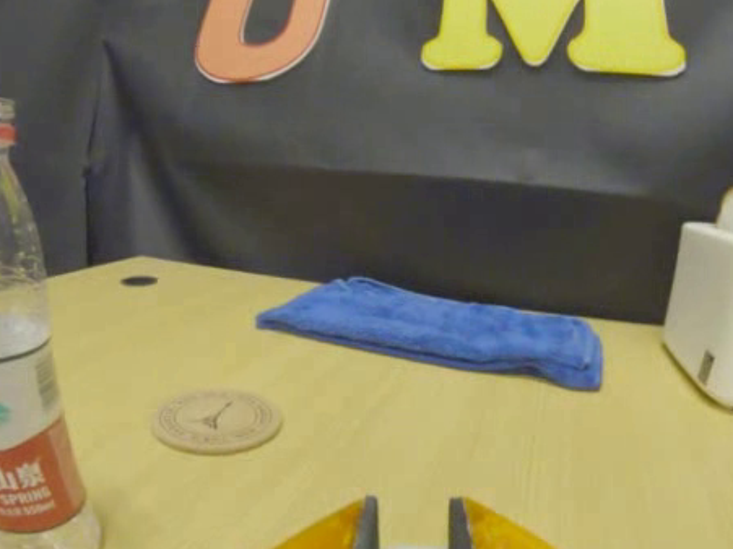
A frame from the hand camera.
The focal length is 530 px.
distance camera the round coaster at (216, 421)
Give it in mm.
334 mm
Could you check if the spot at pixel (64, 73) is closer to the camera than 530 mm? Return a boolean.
False
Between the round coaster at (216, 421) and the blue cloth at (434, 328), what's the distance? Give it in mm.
258 mm
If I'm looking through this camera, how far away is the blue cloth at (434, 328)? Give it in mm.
518 mm
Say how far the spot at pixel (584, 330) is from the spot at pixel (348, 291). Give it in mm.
286 mm
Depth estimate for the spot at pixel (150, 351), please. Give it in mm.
460 mm
